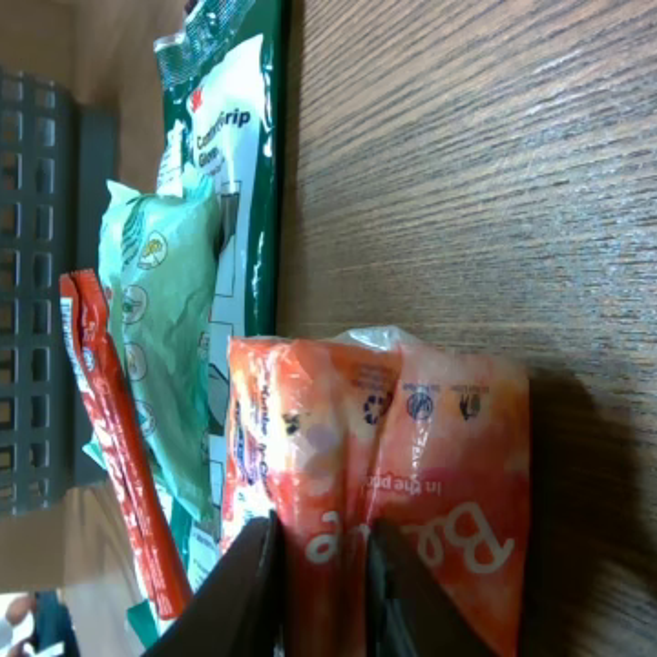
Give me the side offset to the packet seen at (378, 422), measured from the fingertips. Roughly 9 millimetres to the right.
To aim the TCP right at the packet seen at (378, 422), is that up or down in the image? Up.
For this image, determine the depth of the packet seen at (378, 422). It's 90 millimetres away.
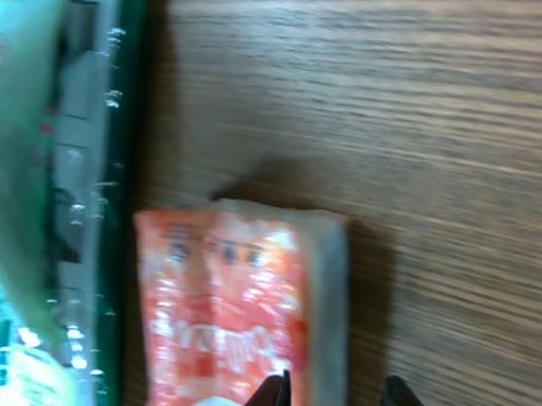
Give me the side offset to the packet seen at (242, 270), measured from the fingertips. Roughly 22 millimetres to the left.
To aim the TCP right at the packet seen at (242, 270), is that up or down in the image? Up.
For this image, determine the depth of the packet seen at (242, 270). It's 110 millimetres away.
